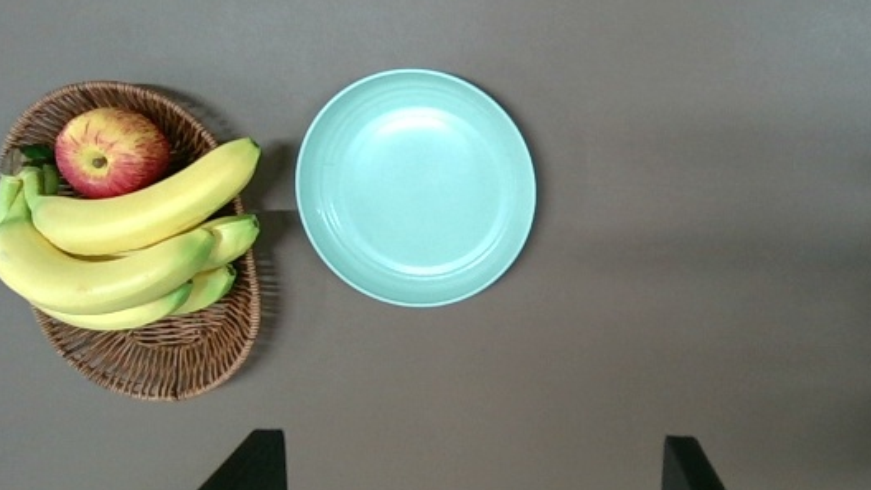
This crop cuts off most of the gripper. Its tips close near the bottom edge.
[request] How far must the fingertips go to be at the plate at pixel (x=414, y=169)? Roughly is fine. Write numbers in words.
[reply] forty centimetres
